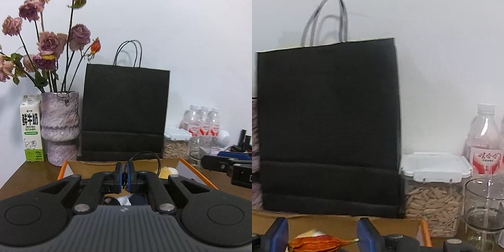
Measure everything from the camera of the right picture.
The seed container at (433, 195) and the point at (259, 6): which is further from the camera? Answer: The point at (259, 6).
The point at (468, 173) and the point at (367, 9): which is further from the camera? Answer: The point at (367, 9).
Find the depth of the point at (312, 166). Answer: About 454 mm.
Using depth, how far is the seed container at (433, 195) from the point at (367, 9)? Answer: About 370 mm.
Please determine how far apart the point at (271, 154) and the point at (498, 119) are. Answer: About 435 mm.
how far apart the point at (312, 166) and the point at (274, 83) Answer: About 163 mm.
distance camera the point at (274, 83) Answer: About 448 mm.
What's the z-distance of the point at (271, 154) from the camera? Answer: About 462 mm.
